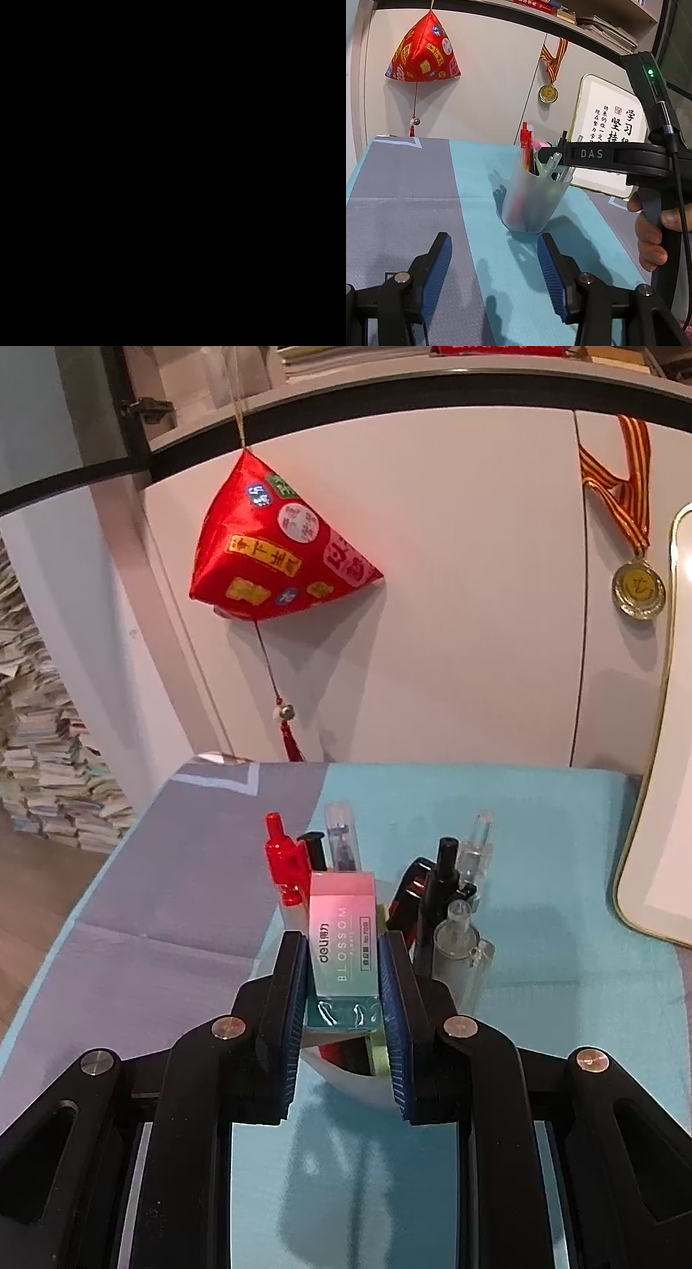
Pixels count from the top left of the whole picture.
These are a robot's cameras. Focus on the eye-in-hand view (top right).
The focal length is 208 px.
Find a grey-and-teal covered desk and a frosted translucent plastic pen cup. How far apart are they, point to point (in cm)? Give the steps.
Grey-and-teal covered desk: pixel (415, 201), depth ≈ 27.6 cm
Frosted translucent plastic pen cup: pixel (532, 201), depth ≈ 24.4 cm
Difference across the image ≈ 15.7 cm
Depth difference = 27.6 - 24.4 = 3.2 cm
Total distance = sqrt(difference across the image^2 + depth difference^2) = sqrt(15.7^2 + 3.2^2) = 16.0 cm
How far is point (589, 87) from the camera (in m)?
0.36
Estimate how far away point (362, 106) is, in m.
0.51
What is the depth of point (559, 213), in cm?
33.1
